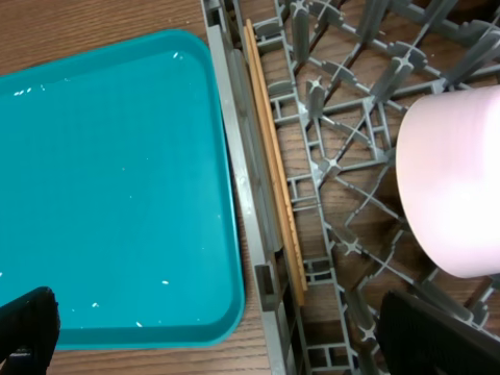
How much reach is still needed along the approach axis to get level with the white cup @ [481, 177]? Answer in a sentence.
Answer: The axial distance from the jaws to the white cup @ [481, 177] is 8.4 cm.
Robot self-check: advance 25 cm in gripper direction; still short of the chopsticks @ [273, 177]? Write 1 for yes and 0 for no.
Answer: 0
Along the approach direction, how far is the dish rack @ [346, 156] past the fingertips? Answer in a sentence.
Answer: Measured along the approach axis, the fingertips are short of the dish rack @ [346, 156] by 20.7 cm.
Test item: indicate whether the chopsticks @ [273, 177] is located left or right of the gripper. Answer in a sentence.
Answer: The chopsticks @ [273, 177] lies to the gripper's right.
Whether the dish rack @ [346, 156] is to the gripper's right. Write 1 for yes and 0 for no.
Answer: 1
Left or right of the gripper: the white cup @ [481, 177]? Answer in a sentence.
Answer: Relative to my fingers, the white cup @ [481, 177] is on my right.
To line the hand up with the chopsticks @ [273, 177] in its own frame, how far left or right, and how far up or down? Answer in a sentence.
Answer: The in-plane displacement from the gripper axis to the chopsticks @ [273, 177] amounts to 4.4 cm right and 3.8 cm down.
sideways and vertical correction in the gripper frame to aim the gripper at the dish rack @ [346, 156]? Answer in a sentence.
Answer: The in-plane displacement from the gripper axis to the dish rack @ [346, 156] amounts to 11.0 cm right and 2.7 cm down.
